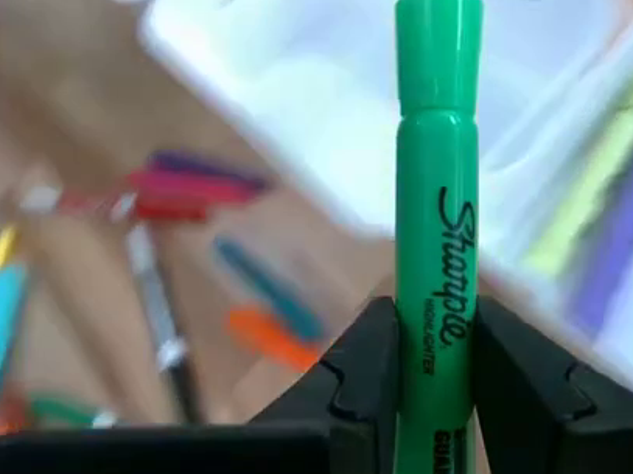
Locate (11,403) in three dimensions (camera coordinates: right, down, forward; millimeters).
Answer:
(-171, 94, 312)

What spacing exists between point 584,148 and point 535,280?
6.8 cm

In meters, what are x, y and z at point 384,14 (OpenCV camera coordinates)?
(0.044, -0.141, 0.315)

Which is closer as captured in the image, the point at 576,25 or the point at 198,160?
the point at 576,25

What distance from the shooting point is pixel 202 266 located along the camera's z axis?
0.303m

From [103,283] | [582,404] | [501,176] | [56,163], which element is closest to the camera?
[582,404]

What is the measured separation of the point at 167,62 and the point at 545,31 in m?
0.256

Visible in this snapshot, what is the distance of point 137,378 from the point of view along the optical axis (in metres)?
0.293

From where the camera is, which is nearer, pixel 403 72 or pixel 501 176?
pixel 403 72

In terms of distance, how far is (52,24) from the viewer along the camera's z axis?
43.7cm

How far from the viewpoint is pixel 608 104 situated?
0.226 m

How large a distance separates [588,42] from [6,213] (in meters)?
0.389

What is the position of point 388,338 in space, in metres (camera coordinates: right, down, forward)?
(0.012, 0.017, 0.082)

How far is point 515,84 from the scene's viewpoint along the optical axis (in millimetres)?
263

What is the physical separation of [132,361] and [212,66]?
0.559ft

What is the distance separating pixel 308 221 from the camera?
0.287 meters

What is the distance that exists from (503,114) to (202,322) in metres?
0.200

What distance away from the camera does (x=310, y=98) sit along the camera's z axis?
0.313m

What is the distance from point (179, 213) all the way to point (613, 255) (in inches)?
9.45

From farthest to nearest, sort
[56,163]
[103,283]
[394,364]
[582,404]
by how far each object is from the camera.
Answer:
[56,163] → [103,283] → [394,364] → [582,404]

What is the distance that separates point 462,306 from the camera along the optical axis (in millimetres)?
91

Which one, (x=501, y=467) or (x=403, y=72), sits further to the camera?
(x=403, y=72)

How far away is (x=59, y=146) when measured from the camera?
38.1 centimetres
